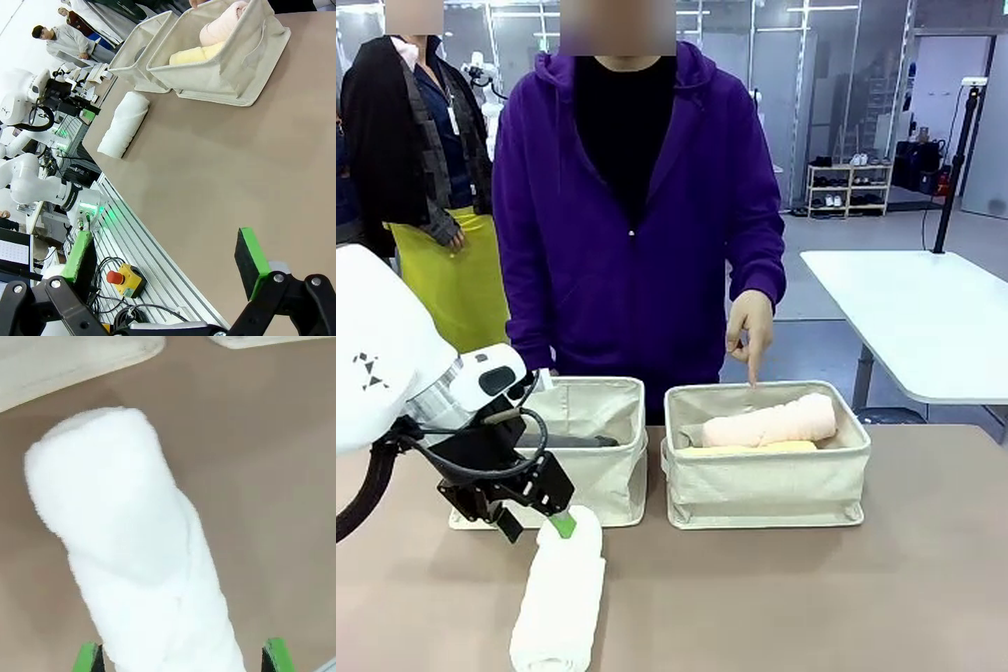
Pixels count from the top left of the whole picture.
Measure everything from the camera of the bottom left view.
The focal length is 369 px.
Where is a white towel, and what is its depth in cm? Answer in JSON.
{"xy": [143, 581], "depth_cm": 19.5}
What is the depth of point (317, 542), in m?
0.322
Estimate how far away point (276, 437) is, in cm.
29.2
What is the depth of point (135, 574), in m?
0.193
